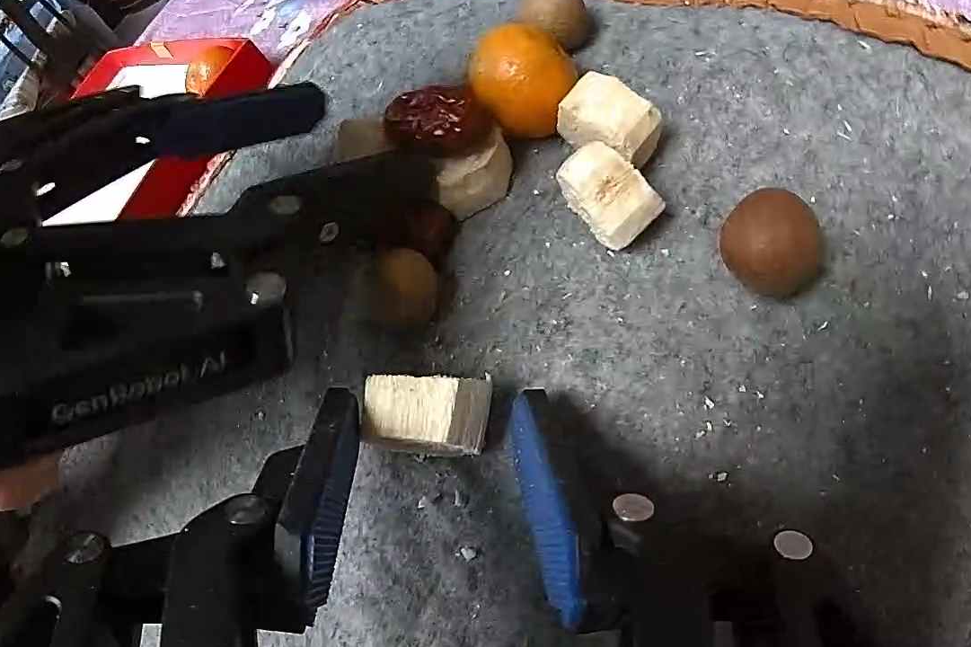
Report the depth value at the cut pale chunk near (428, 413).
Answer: Estimated at 11 centimetres.
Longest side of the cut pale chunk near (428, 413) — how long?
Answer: Roughly 3 centimetres.
